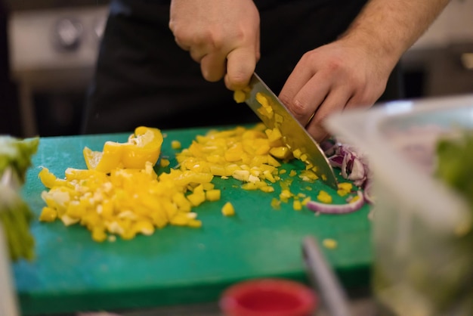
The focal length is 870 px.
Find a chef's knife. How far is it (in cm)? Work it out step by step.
Pixel: (289, 128)
Endpoints: (249, 83), (335, 189)
Span in pixels = √((335 − 249)² + (189 − 83)²) = 136 px
Actual span ≈ 16.2 cm
Distance = focal length × actual span ÷ span in pixels = 870 × 16.2 ÷ 136 = 103.6 cm
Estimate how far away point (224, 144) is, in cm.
109.8
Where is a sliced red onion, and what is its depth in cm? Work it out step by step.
Pixel: (337, 206)
Endpoints: (307, 208), (364, 202)
Span in pixels = √((364 − 307)² + (208 − 202)²) = 57 px
Actual span ≈ 6.1 cm
Distance = focal length × actual span ÷ span in pixels = 870 × 6.1 ÷ 57 = 93.1 cm
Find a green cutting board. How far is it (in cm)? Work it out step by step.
Pixel: (179, 246)
Endpoints: (13, 267), (369, 237)
Span in pixels = √((369 − 13)² + (267 − 237)²) = 357 px
Actual span ≈ 35.0 cm
Distance = focal length × actual span ÷ span in pixels = 870 × 35.0 ÷ 357 = 85.3 cm
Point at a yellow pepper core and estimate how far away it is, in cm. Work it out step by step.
Pixel: (127, 151)
Endpoints: (86, 164), (162, 140)
Span in pixels = √((162 − 86)² + (164 − 140)²) = 80 px
Actual span ≈ 9.3 cm
Distance = focal length × actual span ÷ span in pixels = 870 × 9.3 ÷ 80 = 101.1 cm
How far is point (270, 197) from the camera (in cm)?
96.8
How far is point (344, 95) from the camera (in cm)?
104.2
